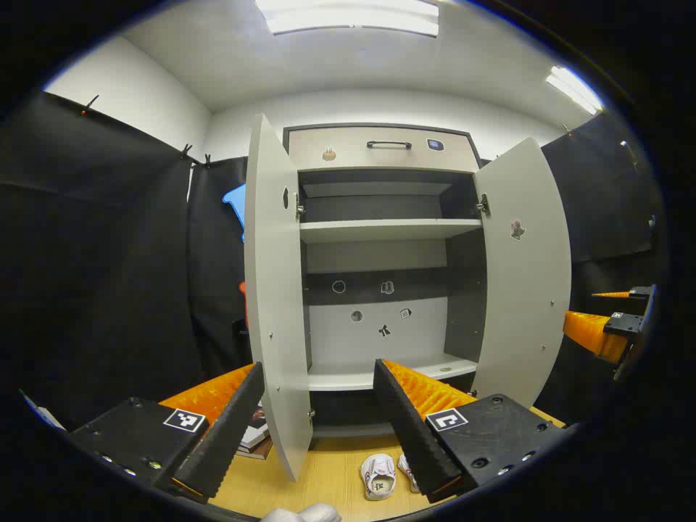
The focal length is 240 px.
Prompt: Which one is deeper in the image, point (332, 244) or the dark handle @ (388, 145)?
Response: point (332, 244)

Prompt: Point (348, 267) or point (274, 353), farther from camera?
Response: point (348, 267)

Prompt: At what distance from the camera does point (293, 93) appear? (Unit: mm) Digits only.
Response: 1301

Prompt: Would you say point (409, 146) sits under 200 mm away from the camera?
Response: Nope

